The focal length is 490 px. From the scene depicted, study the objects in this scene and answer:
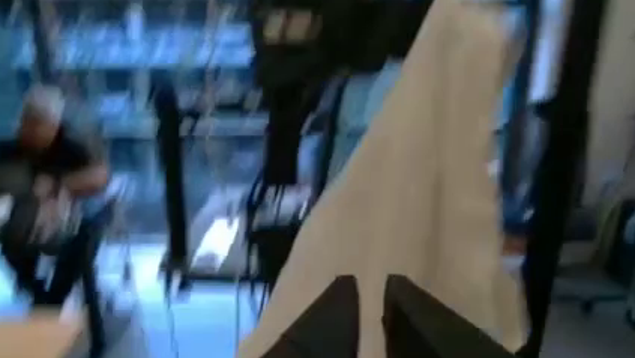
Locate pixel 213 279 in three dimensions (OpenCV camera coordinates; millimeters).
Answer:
(-252, 243, 1164)

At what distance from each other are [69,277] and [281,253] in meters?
2.185

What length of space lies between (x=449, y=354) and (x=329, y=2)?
0.301 m

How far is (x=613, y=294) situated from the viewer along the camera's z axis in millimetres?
2960

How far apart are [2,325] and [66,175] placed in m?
1.543

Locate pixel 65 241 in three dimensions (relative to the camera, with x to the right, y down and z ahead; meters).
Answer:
(-1.194, 0.296, 2.265)

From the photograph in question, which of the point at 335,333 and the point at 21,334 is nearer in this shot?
the point at 335,333

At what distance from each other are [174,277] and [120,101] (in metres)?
2.140

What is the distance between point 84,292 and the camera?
8.092 feet

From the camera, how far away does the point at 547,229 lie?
2.139 feet

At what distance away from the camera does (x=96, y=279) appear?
98.97 inches

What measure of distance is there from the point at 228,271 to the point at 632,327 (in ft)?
8.413

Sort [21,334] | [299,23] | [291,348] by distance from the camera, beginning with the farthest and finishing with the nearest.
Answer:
[21,334] > [299,23] > [291,348]

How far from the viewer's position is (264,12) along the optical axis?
0.328 meters

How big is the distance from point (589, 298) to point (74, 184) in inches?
118.49

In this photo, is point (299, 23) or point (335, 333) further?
point (299, 23)

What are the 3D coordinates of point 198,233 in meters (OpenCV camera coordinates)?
(-0.330, 0.154, 1.344)

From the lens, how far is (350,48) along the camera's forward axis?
33.9 centimetres

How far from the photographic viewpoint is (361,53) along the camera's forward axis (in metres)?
0.340

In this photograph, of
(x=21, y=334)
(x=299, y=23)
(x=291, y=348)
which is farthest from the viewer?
(x=21, y=334)

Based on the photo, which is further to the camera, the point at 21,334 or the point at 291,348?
the point at 21,334

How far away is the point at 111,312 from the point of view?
8.966ft

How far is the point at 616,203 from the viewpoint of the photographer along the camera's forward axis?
9.808 ft
